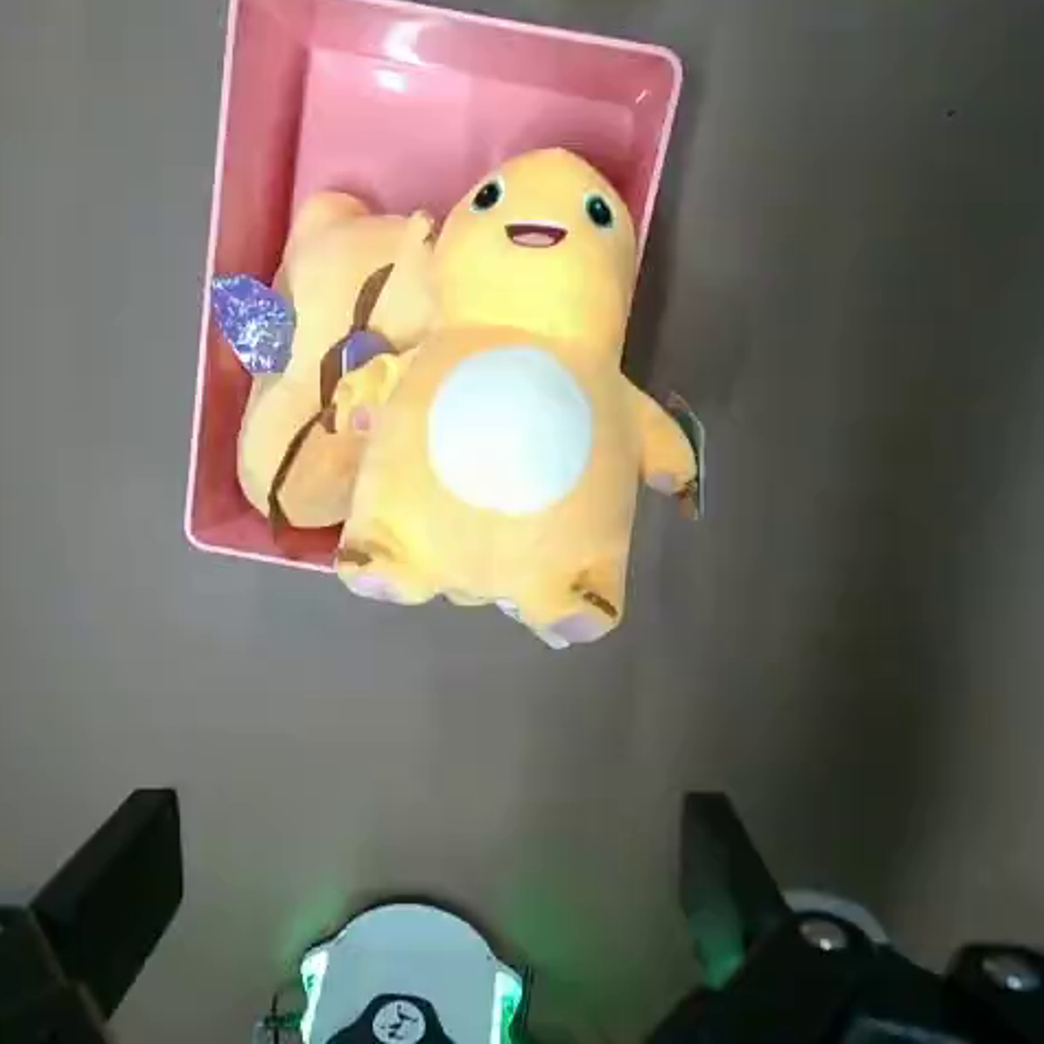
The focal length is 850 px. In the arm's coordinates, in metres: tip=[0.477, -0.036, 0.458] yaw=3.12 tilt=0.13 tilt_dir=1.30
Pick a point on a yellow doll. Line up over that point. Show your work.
Yellow doll: at (514, 441)
Going straight down, the gripper lands at: (488, 511)
Error right in the picture ≈ 0.011 m
Error up in the picture ≈ 0.030 m
Picture right, in the arm's axes = (cos(yaw), sin(yaw)) = (cos(3.12), sin(3.12)) = (-1.000, 0.022)
Picture up, in the arm's axes = (-sin(yaw), cos(yaw)) = (-0.022, -1.000)
Move = error right × picture right + error up × picture up = 0.011 × (-1.000, 0.022) + 0.030 × (-0.022, -1.000) = (-0.012, -0.030) m
Goal = tip + move = (0.477, -0.036) + (-0.012, -0.030) = (0.465, -0.066) m
Length of the move = √((-0.012)² + (-0.030)²) = 0.032 m
Lined up to begin with (within 0.02 m)? 0.032 ≥ 0.02, so no
